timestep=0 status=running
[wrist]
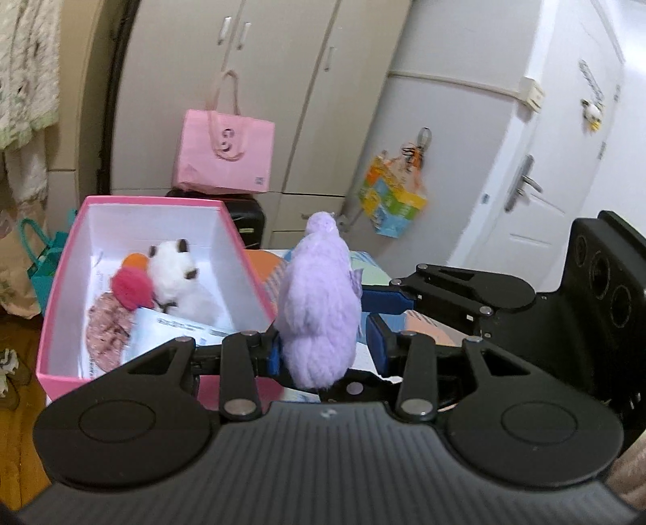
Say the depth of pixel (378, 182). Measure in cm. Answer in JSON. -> {"result_cm": 109.5}
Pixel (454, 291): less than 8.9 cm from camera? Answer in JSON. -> {"result": false}
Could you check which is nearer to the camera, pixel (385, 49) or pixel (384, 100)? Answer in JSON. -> {"result": "pixel (385, 49)"}
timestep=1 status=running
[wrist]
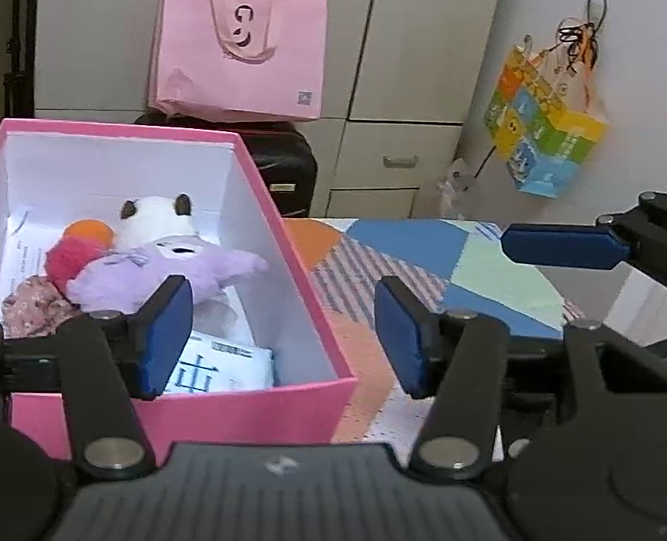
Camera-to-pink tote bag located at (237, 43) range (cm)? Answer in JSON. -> {"result_cm": 95.9}
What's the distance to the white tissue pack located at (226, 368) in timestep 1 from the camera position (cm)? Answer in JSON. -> {"result_cm": 34.2}
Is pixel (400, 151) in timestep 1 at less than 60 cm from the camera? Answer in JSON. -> {"result": false}
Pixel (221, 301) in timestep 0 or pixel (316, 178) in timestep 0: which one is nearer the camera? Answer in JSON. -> {"result": "pixel (221, 301) in timestep 0"}
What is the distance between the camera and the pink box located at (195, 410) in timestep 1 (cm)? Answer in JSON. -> {"result_cm": 24.1}
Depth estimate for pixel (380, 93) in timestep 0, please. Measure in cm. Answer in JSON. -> {"result_cm": 119.6}
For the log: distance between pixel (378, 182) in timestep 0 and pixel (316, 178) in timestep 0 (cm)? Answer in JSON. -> {"result_cm": 31.4}
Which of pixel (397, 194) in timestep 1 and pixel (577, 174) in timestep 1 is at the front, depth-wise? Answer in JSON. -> {"result": "pixel (577, 174) in timestep 1"}
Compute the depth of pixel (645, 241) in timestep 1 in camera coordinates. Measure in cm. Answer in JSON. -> {"result_cm": 19.3}
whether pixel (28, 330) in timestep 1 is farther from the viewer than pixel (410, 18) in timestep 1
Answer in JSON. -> {"result": false}
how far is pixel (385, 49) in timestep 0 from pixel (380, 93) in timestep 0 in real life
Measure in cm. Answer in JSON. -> {"result_cm": 21.3}
